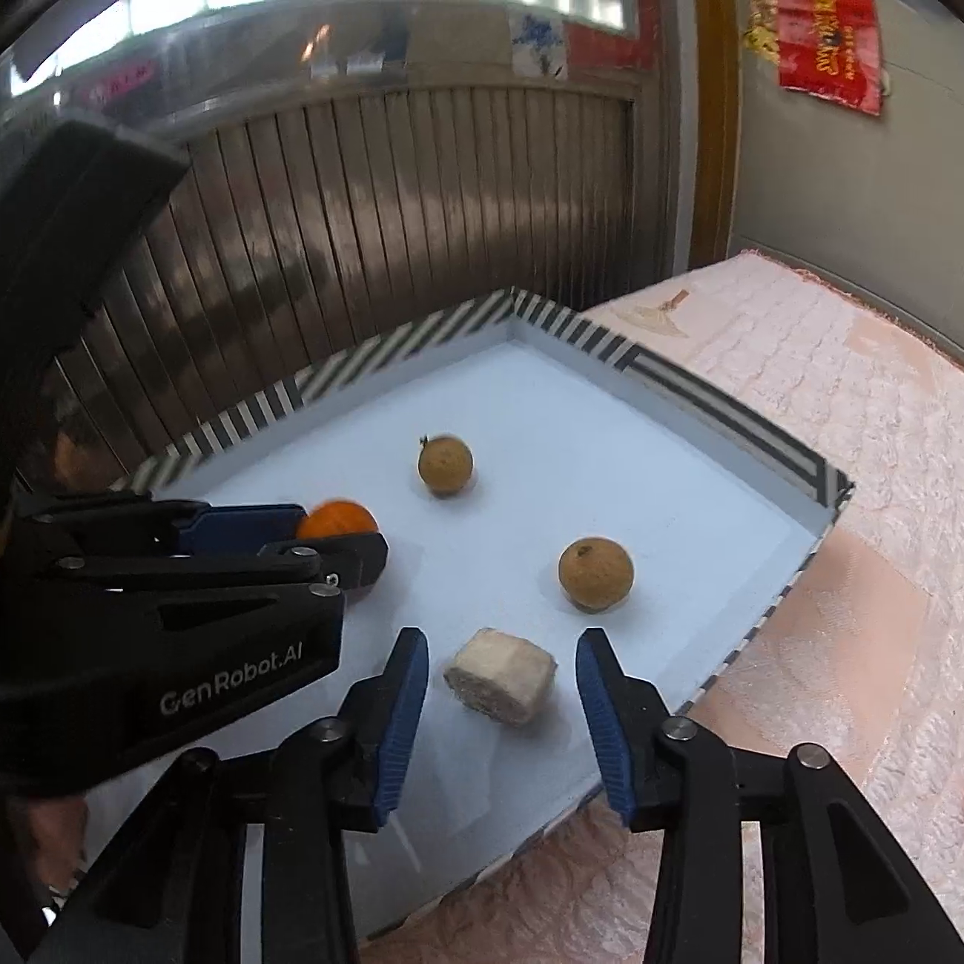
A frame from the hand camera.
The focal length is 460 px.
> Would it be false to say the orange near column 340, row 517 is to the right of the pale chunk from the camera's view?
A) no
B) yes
B
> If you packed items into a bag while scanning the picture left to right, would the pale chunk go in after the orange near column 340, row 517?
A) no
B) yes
B
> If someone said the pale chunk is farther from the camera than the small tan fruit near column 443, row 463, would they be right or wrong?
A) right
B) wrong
B
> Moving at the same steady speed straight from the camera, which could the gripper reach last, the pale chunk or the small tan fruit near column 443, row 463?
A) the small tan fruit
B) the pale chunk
A
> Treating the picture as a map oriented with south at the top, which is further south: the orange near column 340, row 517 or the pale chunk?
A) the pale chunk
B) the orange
B
